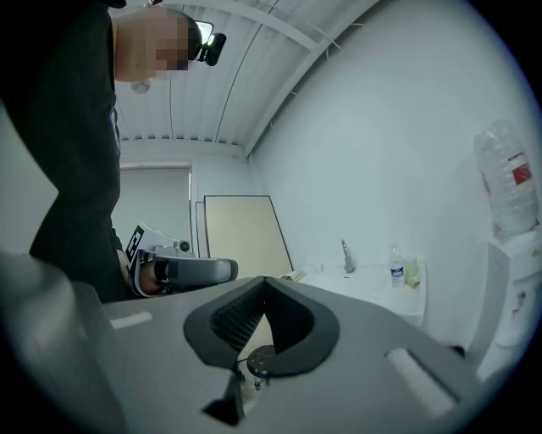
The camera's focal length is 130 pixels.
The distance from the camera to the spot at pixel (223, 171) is 2.0 m.
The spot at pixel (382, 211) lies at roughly 0.7 m from the camera.
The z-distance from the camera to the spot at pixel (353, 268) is 0.8 m.
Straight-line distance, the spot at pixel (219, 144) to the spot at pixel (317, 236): 2.2 m.
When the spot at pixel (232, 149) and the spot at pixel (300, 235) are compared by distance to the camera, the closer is the spot at pixel (300, 235).
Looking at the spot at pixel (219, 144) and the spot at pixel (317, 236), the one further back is the spot at pixel (219, 144).
